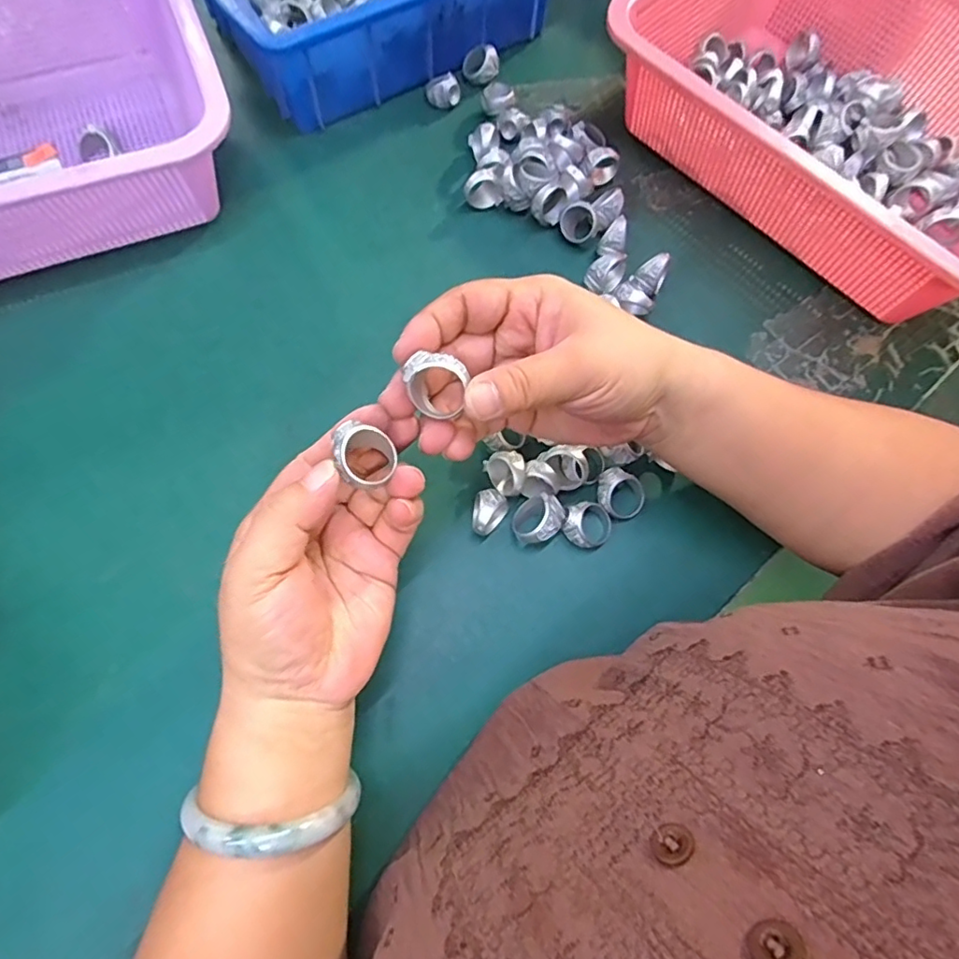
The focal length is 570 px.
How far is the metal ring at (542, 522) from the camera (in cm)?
32.2
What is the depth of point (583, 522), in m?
0.317
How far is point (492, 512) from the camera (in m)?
0.312
